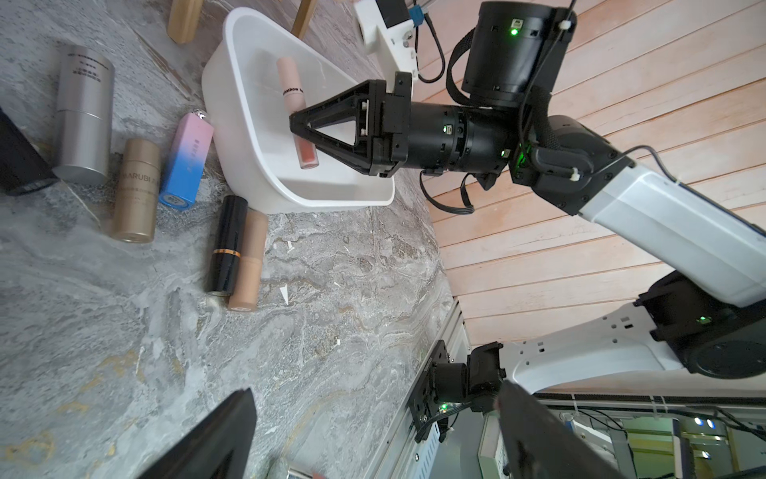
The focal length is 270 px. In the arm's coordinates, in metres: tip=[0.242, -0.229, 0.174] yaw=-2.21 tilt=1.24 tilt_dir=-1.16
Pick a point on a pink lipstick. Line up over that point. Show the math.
Pink lipstick: at (291, 90)
Spot straight below the gripper: (172, 398)
Offset right in the picture ≈ -0.009 m (measured parallel to the ground, though from here the point appears right of the landing spot)
Offset up in the picture ≈ 0.223 m
Picture right, in the arm's axes = (cos(yaw), sin(yaw)) = (cos(-2.21), sin(-2.21)) = (-0.597, -0.803)
Picture up, in the arm's axes = (-sin(yaw), cos(yaw)) = (0.803, -0.597)
Move = offset right × picture right + offset up × picture up = -0.009 × (-0.597, -0.803) + 0.223 × (0.803, -0.597) = (0.184, -0.126) m
Goal = tip + move = (0.242, -0.229) + (0.184, -0.126) = (0.426, -0.355) m
Length of the move = √(0.184² + (-0.126)²) = 0.223 m
Lined up to begin with (within 0.02 m)? 0.223 ≥ 0.02, so no
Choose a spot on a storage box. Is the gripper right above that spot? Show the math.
Storage box: at (248, 137)
Spot straight below the gripper: (172, 398)
Offset right in the picture ≈ -0.029 m (measured parallel to the ground, though from here the point appears right of the landing spot)
Offset up in the picture ≈ 0.156 m
Picture right, in the arm's axes = (cos(yaw), sin(yaw)) = (cos(-2.21), sin(-2.21)) = (-0.597, -0.803)
Picture up, in the arm's axes = (-sin(yaw), cos(yaw)) = (0.803, -0.597)
Move = offset right × picture right + offset up × picture up = -0.029 × (-0.597, -0.803) + 0.156 × (0.803, -0.597) = (0.143, -0.070) m
Goal = tip + move = (0.242, -0.229) + (0.143, -0.070) = (0.385, -0.299) m
Length of the move = √(0.143² + (-0.070)²) = 0.159 m
Lined up (within 0.02 m)? 0.159 ≥ 0.02, so no
